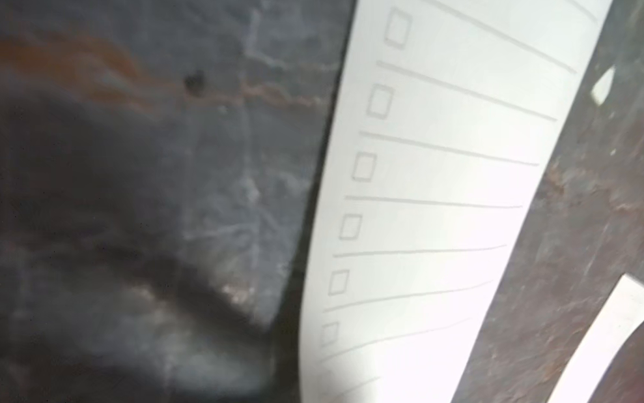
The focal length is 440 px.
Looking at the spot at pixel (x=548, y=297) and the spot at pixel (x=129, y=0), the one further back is the spot at pixel (x=548, y=297).
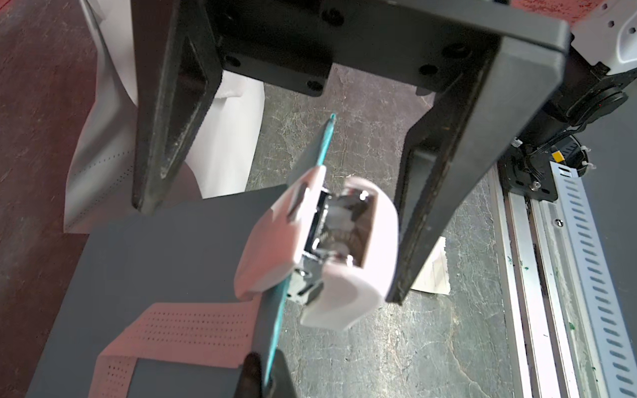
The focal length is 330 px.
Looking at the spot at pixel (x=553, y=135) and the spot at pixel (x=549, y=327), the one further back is the spot at pixel (x=553, y=135).
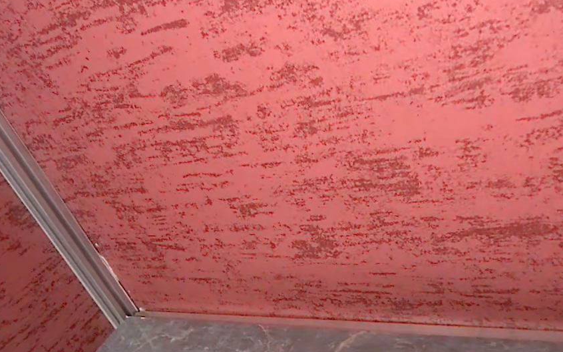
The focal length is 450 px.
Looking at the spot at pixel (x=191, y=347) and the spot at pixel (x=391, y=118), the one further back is the spot at pixel (x=191, y=347).
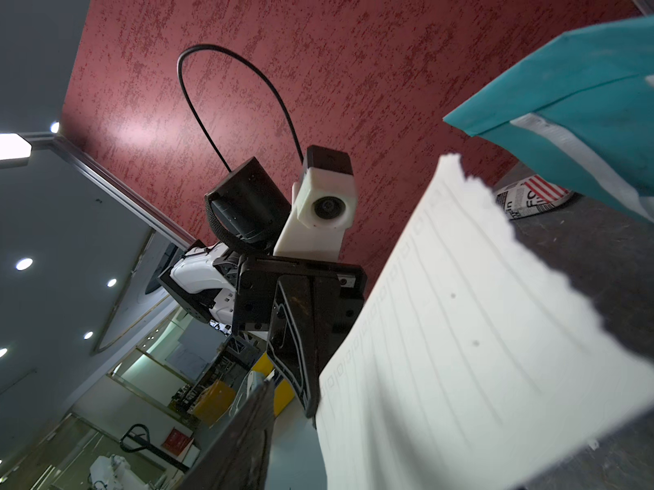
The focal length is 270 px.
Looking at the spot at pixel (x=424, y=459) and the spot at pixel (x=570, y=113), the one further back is the spot at pixel (x=570, y=113).
